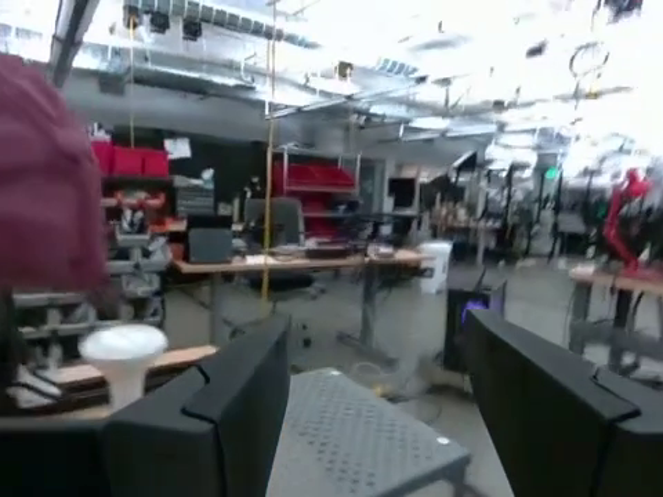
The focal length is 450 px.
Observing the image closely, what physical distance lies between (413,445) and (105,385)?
543 millimetres

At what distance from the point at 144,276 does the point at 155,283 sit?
0.069m

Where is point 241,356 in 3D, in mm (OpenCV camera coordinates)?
(-16, 19, 77)

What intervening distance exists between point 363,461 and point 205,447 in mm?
367

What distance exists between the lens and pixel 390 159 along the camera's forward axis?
540.4cm

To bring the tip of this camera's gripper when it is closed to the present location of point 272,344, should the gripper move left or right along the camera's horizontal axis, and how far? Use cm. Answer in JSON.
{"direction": "left", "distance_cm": 2.2}

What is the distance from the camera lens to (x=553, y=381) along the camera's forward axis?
2.74 inches

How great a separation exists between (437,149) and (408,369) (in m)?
3.185

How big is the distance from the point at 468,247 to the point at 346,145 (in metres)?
1.898

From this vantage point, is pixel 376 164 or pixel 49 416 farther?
pixel 376 164

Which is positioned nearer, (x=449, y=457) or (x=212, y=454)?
(x=212, y=454)

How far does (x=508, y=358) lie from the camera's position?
0.271 ft

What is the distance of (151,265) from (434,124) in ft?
12.999

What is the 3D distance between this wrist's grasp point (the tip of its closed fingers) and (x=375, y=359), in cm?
303.9

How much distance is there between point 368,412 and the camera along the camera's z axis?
465 millimetres

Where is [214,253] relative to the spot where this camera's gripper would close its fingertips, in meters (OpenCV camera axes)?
(-0.657, 0.008, 2.360)

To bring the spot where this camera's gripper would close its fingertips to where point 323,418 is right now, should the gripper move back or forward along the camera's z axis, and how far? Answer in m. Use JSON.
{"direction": "forward", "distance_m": 0.341}

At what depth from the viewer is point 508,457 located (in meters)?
0.083

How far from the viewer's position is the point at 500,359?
8.6 centimetres

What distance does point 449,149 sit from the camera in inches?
207.87

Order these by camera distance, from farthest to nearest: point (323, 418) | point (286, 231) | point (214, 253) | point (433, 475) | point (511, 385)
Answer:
1. point (286, 231)
2. point (214, 253)
3. point (323, 418)
4. point (433, 475)
5. point (511, 385)

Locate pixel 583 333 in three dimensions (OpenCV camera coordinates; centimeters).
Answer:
(143.3, 48.3, 250.7)

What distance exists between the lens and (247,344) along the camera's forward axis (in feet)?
0.270

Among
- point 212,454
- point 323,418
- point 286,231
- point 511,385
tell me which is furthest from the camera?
point 286,231

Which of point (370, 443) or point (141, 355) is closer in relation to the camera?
point (370, 443)

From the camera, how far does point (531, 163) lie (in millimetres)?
4915

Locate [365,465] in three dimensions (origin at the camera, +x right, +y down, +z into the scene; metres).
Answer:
(0.029, 0.184, 0.375)
